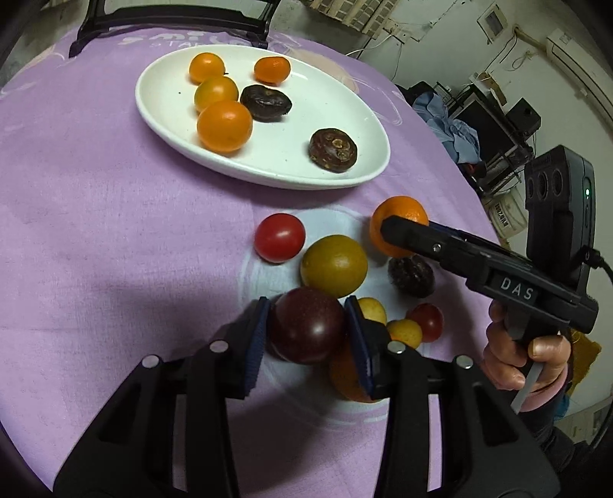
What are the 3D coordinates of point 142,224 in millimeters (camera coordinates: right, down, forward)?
(-94, -11, 110)

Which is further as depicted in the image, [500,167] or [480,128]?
[480,128]

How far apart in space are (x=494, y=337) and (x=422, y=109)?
120.5cm

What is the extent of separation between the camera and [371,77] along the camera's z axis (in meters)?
0.463

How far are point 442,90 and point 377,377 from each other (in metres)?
1.664

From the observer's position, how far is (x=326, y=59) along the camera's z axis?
15.06 inches

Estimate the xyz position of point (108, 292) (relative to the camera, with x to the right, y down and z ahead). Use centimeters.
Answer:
(-10.0, 2.5, 8.6)

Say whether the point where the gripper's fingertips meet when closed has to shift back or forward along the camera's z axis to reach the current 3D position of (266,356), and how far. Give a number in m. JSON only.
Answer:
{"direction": "back", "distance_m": 0.018}

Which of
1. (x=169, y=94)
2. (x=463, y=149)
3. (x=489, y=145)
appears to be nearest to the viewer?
(x=169, y=94)

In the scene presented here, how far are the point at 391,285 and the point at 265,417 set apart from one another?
0.135 meters

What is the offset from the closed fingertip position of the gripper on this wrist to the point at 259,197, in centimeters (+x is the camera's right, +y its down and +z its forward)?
(-3.2, -6.6, 2.7)

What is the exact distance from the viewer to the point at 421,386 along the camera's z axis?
54 mm

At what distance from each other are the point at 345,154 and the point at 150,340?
187 mm

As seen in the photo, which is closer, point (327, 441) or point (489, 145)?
point (327, 441)

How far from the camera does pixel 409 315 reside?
0.167 meters

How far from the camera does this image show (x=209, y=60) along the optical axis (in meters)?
0.170

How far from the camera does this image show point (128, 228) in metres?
0.105

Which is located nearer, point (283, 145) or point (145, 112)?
point (145, 112)

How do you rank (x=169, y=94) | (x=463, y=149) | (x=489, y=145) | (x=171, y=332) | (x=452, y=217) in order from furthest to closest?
1. (x=489, y=145)
2. (x=463, y=149)
3. (x=452, y=217)
4. (x=169, y=94)
5. (x=171, y=332)

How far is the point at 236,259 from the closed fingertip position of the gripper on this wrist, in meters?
0.047

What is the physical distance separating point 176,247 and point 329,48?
24.39 inches

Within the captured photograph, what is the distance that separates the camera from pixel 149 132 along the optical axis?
0.446 ft

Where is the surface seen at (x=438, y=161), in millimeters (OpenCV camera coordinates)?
(258, -160, 388)

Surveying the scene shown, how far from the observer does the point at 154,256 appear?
4.23 inches

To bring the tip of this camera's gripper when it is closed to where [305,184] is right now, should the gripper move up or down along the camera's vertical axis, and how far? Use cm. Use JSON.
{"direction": "up", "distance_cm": 7.0}

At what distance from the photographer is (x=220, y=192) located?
0.474 feet

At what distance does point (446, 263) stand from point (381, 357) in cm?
7.3
